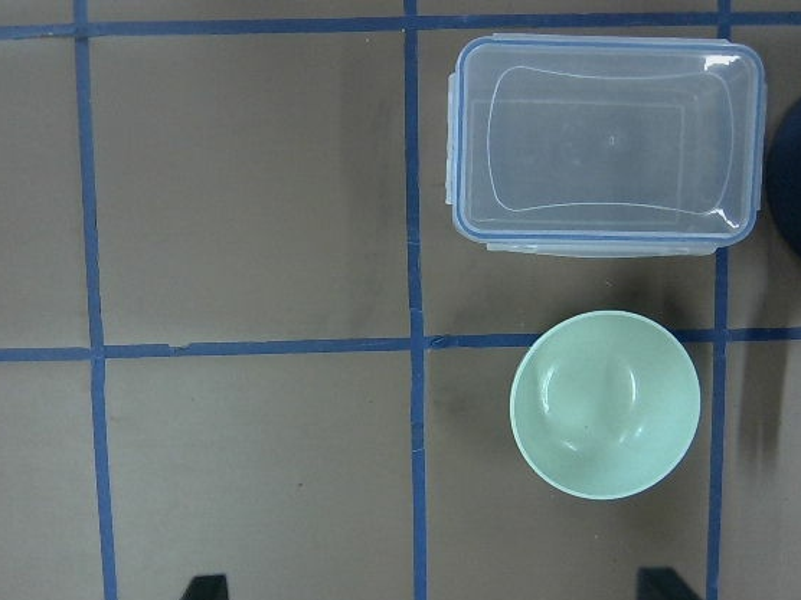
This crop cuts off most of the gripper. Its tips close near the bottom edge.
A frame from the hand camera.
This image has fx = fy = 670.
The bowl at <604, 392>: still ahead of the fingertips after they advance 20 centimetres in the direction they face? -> yes
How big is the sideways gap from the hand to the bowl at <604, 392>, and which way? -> right: 162 millimetres
